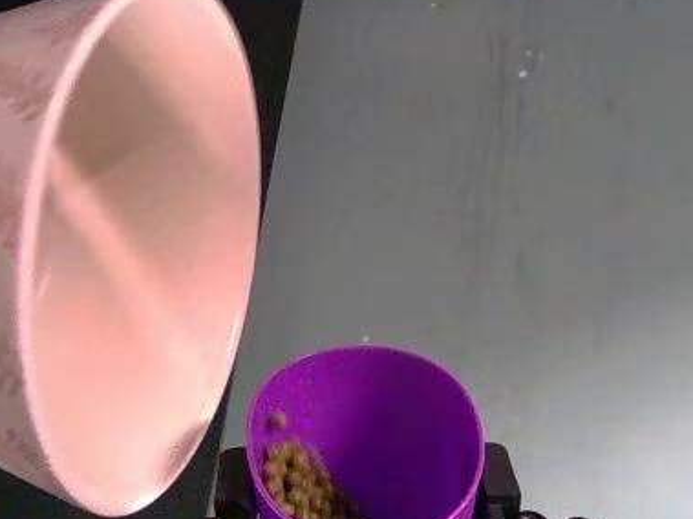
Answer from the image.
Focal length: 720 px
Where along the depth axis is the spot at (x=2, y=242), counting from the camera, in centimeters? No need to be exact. Roughly 12 cm from the viewpoint.
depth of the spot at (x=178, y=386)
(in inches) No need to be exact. Approximately 9 in.
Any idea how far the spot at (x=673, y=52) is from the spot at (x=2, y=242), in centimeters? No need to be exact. 82 cm or so.
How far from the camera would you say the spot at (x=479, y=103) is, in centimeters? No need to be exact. About 81 cm from the camera.
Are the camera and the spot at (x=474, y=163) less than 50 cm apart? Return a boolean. False
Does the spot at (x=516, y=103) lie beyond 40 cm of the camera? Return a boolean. True
